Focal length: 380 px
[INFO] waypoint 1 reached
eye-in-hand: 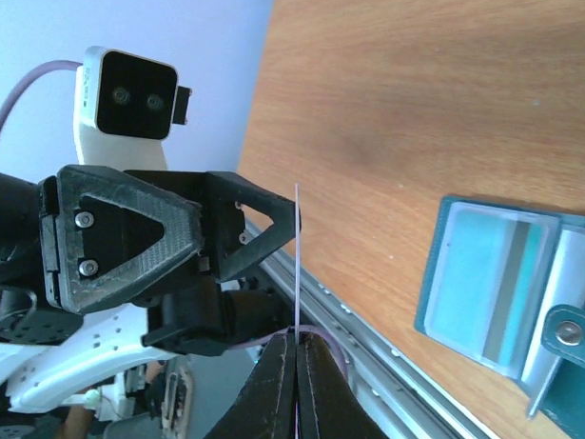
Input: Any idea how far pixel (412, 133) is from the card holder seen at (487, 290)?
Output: 14.2 centimetres
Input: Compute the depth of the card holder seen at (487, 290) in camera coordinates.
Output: 22.6 centimetres
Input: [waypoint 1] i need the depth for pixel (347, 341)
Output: 36.3 centimetres
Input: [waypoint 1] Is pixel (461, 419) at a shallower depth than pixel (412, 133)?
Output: yes
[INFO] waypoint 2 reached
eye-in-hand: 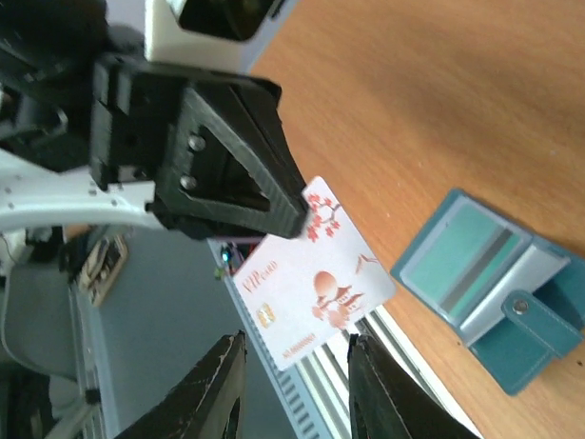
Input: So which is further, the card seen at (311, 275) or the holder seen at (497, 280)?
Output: the holder
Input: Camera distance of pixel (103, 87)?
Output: 15.9 centimetres
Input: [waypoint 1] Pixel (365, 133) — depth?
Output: 36.0 centimetres
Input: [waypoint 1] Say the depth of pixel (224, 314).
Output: 40.2 centimetres
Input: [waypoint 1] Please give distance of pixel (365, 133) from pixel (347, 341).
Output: 20.1 centimetres
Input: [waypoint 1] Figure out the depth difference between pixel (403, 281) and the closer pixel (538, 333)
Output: 10.1 centimetres
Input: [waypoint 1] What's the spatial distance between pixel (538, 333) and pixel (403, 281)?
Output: 11.1 centimetres
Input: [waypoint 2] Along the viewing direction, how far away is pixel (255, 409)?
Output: 44.5 centimetres
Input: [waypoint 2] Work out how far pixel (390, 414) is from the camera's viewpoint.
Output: 6.4 centimetres
